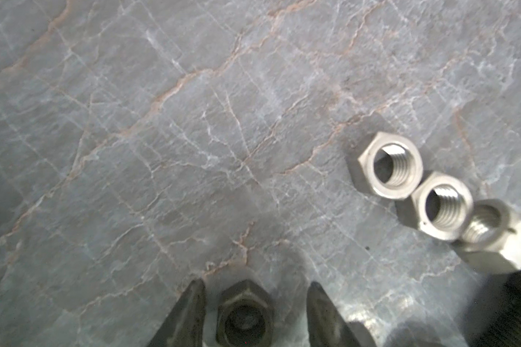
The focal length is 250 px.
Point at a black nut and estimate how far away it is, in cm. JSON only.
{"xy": [244, 313], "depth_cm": 9.3}
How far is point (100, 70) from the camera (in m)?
0.10
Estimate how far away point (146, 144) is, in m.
0.10
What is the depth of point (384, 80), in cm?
10.3
